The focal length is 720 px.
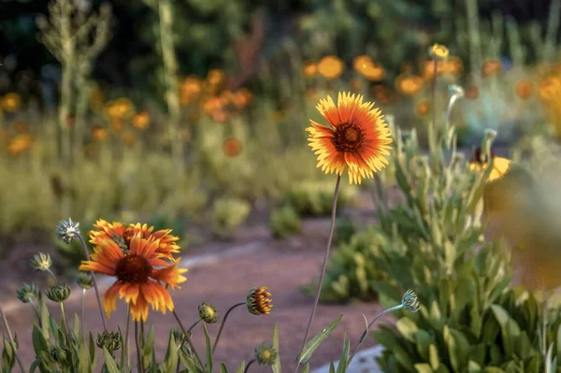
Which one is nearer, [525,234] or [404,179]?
[525,234]

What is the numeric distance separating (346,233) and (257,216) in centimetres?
200

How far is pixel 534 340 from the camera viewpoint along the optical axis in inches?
102

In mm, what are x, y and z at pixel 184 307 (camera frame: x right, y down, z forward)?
(-558, 702, 4199)

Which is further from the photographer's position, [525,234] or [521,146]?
[521,146]

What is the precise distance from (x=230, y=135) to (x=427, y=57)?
3966 millimetres

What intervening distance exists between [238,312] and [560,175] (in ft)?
7.66

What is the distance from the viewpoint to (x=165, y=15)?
20.7 ft

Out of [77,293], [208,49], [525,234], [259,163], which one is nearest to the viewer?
[525,234]

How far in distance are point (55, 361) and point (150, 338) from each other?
25 cm

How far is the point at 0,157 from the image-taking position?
6.90 m

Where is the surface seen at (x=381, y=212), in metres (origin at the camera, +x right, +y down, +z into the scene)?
(0.44, 0.11, 3.13)

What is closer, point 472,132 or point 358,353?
point 358,353

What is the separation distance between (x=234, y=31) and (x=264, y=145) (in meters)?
3.04

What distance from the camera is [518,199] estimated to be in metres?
2.16

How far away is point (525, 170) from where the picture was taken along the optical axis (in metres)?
2.64

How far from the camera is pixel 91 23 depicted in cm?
1050

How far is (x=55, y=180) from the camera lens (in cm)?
574

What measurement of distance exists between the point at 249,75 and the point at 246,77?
35 centimetres

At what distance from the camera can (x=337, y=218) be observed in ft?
20.1

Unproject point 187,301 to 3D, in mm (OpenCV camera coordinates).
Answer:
(-561, 693, 4348)

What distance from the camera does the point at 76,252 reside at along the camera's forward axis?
4879mm

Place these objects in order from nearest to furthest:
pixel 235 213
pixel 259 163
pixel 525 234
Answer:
pixel 525 234, pixel 235 213, pixel 259 163
